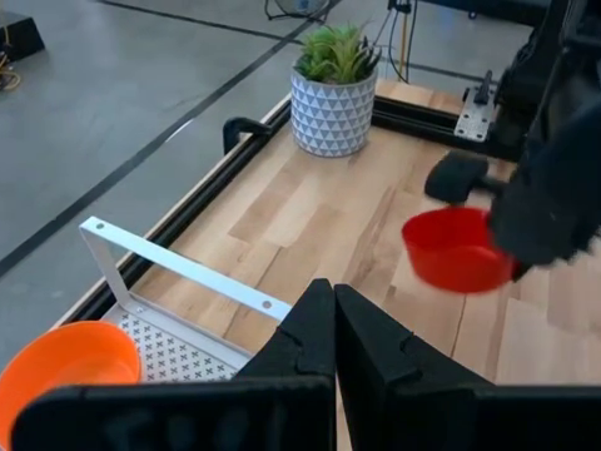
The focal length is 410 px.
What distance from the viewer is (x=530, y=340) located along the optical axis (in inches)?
17.06

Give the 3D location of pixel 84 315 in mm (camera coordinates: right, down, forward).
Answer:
(-230, 95, 428)

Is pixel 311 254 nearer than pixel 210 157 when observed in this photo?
Yes

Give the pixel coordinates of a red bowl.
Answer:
(457, 251)

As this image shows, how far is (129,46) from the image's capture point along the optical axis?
9.890 feet

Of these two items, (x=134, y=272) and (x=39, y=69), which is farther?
(x=39, y=69)

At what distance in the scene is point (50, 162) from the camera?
203.9 cm

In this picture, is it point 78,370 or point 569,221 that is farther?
point 78,370

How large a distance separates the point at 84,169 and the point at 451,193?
6.742ft

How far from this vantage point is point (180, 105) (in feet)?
8.029

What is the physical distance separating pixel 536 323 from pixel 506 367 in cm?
7.2

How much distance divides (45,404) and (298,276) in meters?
0.458

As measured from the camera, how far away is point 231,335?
434 millimetres

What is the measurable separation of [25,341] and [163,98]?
165.5 cm

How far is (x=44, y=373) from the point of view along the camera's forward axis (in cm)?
37.0

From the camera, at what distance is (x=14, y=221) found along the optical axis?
5.715ft

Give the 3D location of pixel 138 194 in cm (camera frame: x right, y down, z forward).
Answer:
(-74.9, -14.1, 186.9)

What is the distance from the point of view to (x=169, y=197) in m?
1.862
